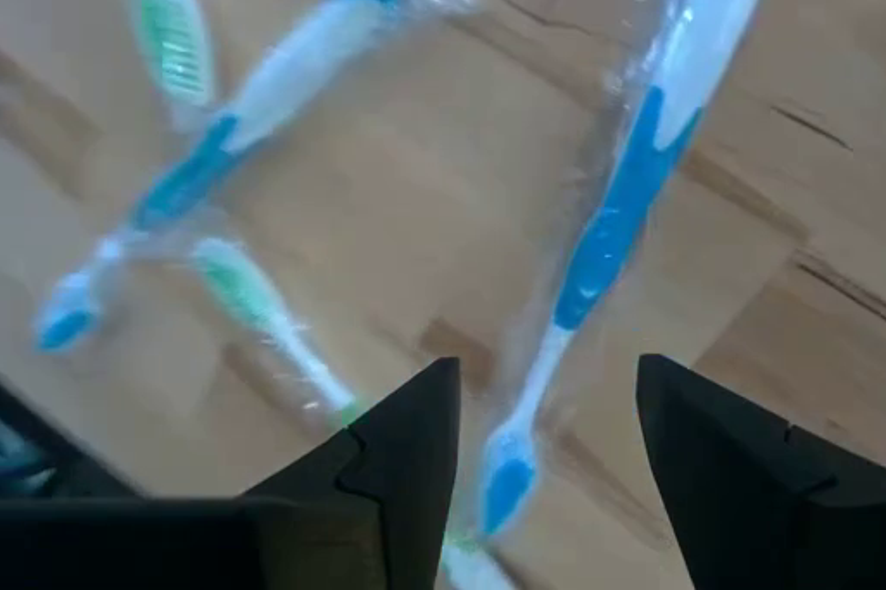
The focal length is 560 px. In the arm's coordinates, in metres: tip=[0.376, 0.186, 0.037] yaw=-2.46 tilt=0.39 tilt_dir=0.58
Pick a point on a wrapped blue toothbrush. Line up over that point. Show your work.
Wrapped blue toothbrush: pixel (607, 247)
Where the gripper would land: (599, 312)
Offset right in the picture ≈ 0.000 m
Offset up in the picture ≈ 0.016 m
Picture right, in the arm's axes = (cos(yaw), sin(yaw)) = (cos(-2.46), sin(-2.46)) = (-0.777, -0.630)
Picture up, in the arm's axes = (-sin(yaw), cos(yaw)) = (0.630, -0.777)
Move = offset right × picture right + offset up × picture up = 0.000 × (-0.777, -0.630) + 0.016 × (0.630, -0.777) = (0.010, -0.012) m
Goal = tip + move = (0.376, 0.186) + (0.010, -0.012) = (0.386, 0.174) m
Distance to move = √(0.010² + (-0.012)²) = 0.016 m
Lined up already (within 0.02 m)? 0.016 < 0.02, so yes
